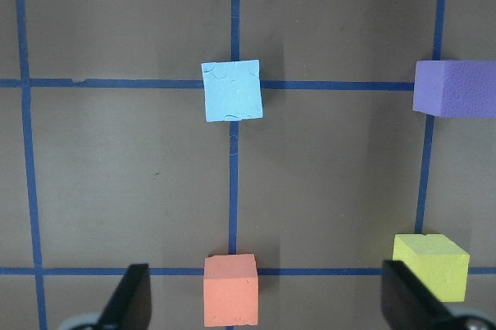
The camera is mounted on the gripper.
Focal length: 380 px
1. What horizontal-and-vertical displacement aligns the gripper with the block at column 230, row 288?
left by 1.8 centimeters and down by 14.3 centimeters
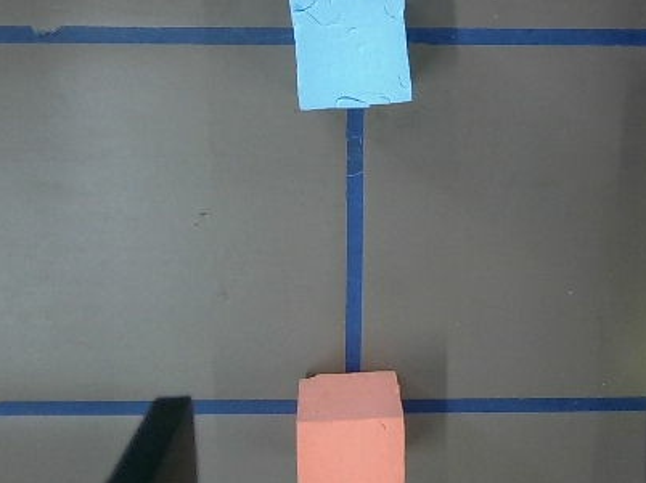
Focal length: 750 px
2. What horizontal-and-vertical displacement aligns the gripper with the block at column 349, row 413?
left by 2.0 centimeters and down by 12.7 centimeters
